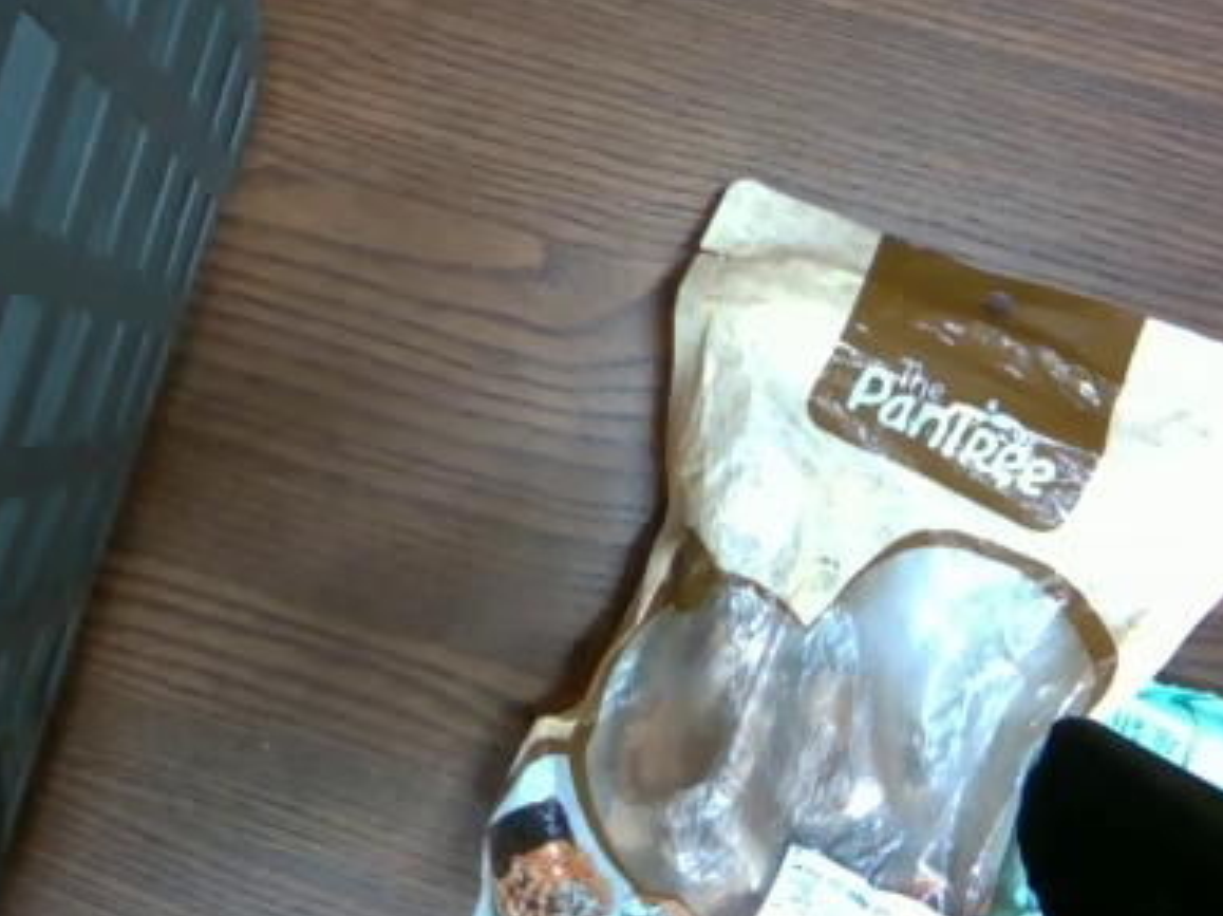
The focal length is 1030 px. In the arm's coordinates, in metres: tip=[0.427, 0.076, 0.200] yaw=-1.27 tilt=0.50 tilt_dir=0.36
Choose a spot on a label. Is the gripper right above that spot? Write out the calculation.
Label: at (974, 372)
Spot straight below the gripper: (494, 561)
Gap right in the picture: about 0.122 m
Gap up in the picture: about 0.053 m
Picture right, in the arm's axes = (cos(yaw), sin(yaw)) = (cos(-1.27), sin(-1.27)) = (0.296, -0.955)
Picture up, in the arm's axes = (-sin(yaw), cos(yaw)) = (0.955, 0.296)
Move = gap right * picture right + gap up * picture up = 0.122 * (0.296, -0.955) + 0.053 * (0.955, 0.296) = (0.087, -0.101) m
Goal = tip + move = (0.427, 0.076) + (0.087, -0.101) = (0.514, -0.025) m
Length of the move = sqrt(0.087^2 + (-0.101)^2) = 0.133 m
Lined up (within 0.02 m)? 0.133 >= 0.02, so no
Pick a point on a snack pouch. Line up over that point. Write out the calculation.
Snack pouch: at (983, 461)
Spot straight below the gripper: (494, 561)
Gap right in the picture: about 0.124 m
Gap up in the picture: about 0.031 m
Picture right, in the arm's axes = (cos(yaw), sin(yaw)) = (cos(-1.27), sin(-1.27)) = (0.296, -0.955)
Picture up, in the arm's axes = (-sin(yaw), cos(yaw)) = (0.955, 0.296)
Move = gap right * picture right + gap up * picture up = 0.124 * (0.296, -0.955) + 0.031 * (0.955, 0.296) = (0.066, -0.109) m
Goal = tip + move = (0.427, 0.076) + (0.066, -0.109) = (0.493, -0.033) m
Length of the move = sqrt(0.066^2 + (-0.109)^2) = 0.127 m
Lined up before moving (within 0.02 m)? 0.127 >= 0.02, so no
